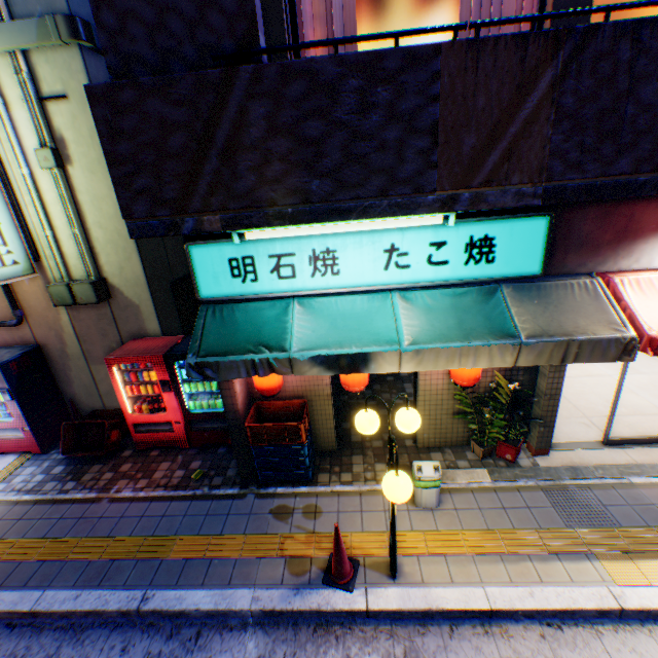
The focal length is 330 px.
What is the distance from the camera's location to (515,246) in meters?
3.97

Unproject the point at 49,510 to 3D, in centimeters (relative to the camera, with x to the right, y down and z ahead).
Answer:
(-461, 300, 544)

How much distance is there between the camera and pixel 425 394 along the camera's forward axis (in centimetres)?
567

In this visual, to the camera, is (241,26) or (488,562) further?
(488,562)

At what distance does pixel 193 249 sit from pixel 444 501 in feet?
16.6

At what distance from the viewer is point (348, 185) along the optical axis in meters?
2.87

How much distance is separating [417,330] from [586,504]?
372 cm

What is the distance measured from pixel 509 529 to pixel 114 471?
6.71 meters

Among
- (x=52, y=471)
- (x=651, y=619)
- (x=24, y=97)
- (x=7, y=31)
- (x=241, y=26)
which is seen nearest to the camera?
(x=241, y=26)

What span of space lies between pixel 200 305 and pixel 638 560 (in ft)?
20.8

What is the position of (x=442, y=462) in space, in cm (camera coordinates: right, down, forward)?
(198, 232, 573)

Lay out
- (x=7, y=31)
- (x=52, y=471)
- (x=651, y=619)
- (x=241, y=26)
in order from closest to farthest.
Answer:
(x=241, y=26) < (x=651, y=619) < (x=7, y=31) < (x=52, y=471)

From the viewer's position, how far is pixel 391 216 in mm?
2973

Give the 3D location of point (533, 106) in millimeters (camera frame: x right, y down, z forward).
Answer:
(1615, -1761, 2604)

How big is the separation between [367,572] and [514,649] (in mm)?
1653

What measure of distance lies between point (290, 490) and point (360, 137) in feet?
16.7

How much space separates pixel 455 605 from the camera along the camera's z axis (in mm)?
3730

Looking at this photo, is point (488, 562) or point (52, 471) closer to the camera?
point (488, 562)

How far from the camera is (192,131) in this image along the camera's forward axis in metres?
2.77

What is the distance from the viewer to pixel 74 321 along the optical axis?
264 inches

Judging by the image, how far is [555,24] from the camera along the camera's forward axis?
3443 millimetres

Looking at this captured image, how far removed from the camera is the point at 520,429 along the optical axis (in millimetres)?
5402

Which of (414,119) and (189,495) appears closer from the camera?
(414,119)
